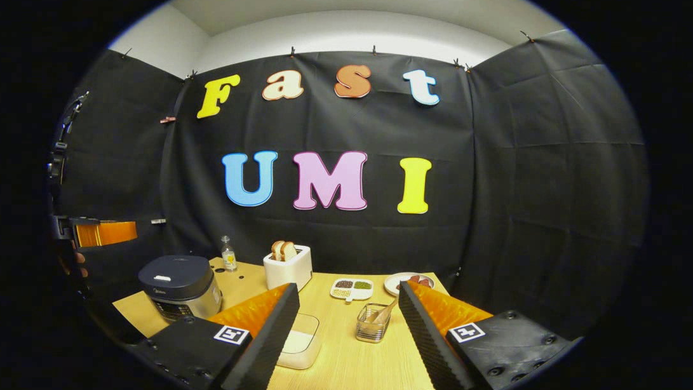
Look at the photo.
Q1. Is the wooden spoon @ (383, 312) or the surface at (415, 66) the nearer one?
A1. The wooden spoon @ (383, 312) sits closer.

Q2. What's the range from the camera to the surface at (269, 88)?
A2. The camera is 93.2 cm from the surface at (269, 88).

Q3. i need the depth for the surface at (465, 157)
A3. Around 100.3 cm.

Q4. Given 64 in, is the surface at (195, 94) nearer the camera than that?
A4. Yes.

